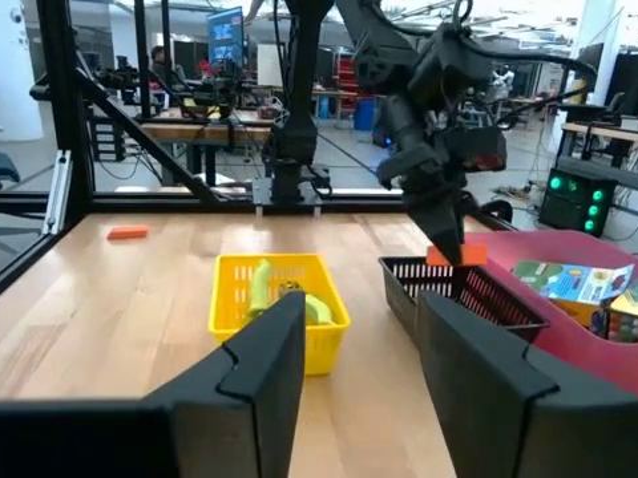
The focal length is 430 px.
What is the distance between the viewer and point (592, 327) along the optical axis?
0.356 m

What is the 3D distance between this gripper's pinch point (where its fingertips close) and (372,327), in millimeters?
353

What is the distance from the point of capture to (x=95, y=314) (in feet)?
1.465

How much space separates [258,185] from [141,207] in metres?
0.230

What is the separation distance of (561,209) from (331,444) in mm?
3887

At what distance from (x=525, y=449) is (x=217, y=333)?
291 millimetres

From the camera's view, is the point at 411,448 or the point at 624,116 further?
the point at 624,116

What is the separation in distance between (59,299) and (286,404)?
0.484m

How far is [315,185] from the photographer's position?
0.833 meters

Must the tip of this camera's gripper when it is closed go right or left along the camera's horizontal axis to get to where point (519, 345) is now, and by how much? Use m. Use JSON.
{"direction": "right", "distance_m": 0.022}

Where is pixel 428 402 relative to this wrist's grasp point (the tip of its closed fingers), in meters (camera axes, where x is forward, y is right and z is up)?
(0.237, 0.077, -0.114)

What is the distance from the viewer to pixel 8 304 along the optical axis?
457 mm

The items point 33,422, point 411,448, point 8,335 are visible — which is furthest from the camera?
point 8,335

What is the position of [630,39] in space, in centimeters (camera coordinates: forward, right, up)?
(407.2, 301.3, 193.2)

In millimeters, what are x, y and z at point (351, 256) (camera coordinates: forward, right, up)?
(627, 48, -26)

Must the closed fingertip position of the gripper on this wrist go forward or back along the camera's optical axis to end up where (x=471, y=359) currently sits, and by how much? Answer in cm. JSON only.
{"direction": "back", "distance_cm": 3.5}

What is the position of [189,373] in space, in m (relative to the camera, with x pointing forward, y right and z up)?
(0.065, -0.019, -0.020)

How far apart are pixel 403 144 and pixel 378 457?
305 mm

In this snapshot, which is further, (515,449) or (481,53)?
(481,53)

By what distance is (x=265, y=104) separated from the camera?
7.849ft

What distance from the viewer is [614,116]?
3.623m

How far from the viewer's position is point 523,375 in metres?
0.064

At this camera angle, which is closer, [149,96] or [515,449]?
[515,449]

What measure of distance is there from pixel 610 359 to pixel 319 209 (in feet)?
1.796

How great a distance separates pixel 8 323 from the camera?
42.4 centimetres

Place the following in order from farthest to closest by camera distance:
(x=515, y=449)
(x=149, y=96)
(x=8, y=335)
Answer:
(x=149, y=96) → (x=8, y=335) → (x=515, y=449)

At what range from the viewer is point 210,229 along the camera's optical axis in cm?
70.4
